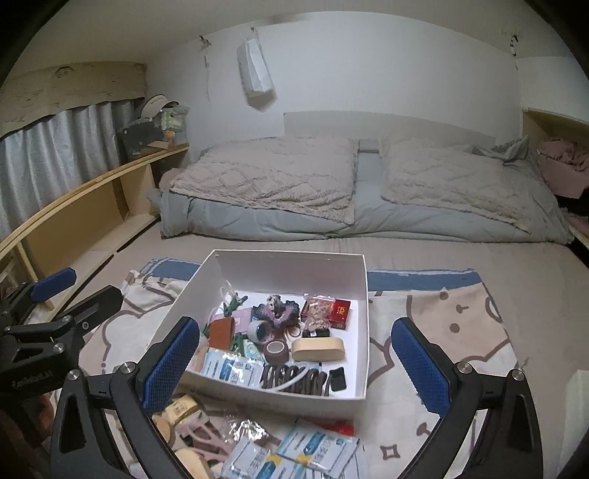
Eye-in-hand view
The surface at (116, 170) lies at roughly 63.4 centimetres from the camera.
The surface at (224, 161) lies at roughly 80.6 centimetres from the camera.
The surface at (351, 267) lies at roughly 41.7 centimetres from the camera.
The surface at (268, 349) lies at roughly 35.2 centimetres from the camera.
The surface at (437, 101) lies at roughly 76.6 centimetres from the camera.
The surface at (460, 107) lies at roughly 74.1 centimetres from the camera.
Seen from the camera, the surface at (437, 363) lies at a depth of 6.6 centimetres.
The 3D distance between the surface at (351, 267) and the surface at (268, 349) comes to 21.0 centimetres.
